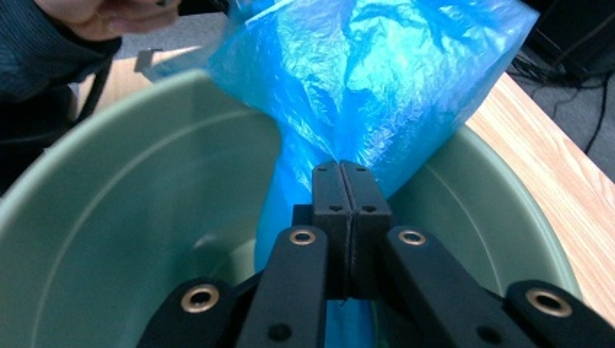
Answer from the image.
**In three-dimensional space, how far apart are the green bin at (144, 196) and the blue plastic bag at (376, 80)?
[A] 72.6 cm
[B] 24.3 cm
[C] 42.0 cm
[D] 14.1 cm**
D

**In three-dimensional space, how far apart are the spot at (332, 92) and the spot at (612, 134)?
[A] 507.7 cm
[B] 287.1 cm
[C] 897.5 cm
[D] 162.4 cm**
D

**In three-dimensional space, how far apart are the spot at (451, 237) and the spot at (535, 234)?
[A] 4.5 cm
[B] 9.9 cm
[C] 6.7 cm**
A

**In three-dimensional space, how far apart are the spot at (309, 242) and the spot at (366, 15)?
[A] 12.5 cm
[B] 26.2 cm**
A

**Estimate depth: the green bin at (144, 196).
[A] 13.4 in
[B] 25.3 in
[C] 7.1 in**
C

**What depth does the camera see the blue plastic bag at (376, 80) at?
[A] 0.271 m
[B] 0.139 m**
B

